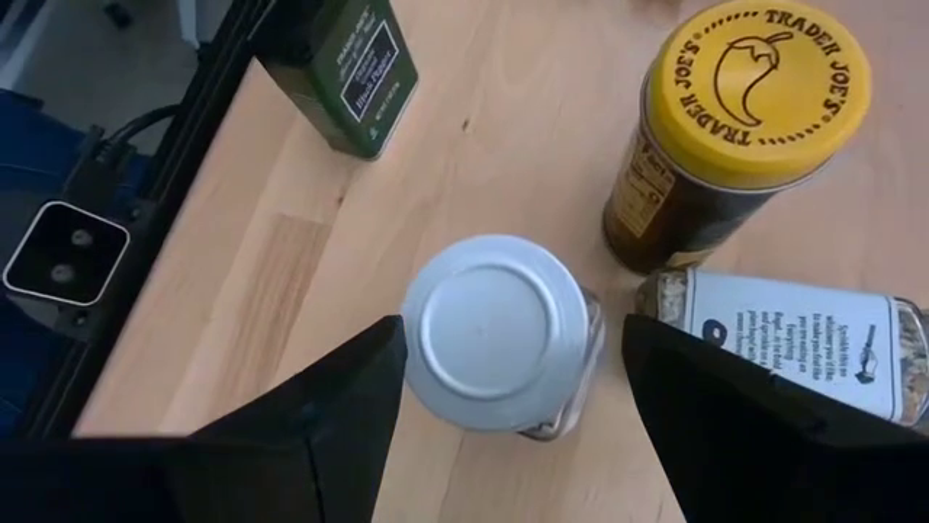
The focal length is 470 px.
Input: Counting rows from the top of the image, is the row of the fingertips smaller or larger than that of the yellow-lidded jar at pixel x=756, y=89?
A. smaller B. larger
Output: B. larger
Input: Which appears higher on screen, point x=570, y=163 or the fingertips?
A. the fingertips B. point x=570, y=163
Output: B. point x=570, y=163
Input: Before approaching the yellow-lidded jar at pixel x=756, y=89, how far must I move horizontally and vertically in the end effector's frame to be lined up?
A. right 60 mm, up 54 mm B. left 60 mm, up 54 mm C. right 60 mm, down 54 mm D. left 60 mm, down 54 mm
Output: A. right 60 mm, up 54 mm
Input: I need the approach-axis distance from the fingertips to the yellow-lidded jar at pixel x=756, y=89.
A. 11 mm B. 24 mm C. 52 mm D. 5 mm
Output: B. 24 mm
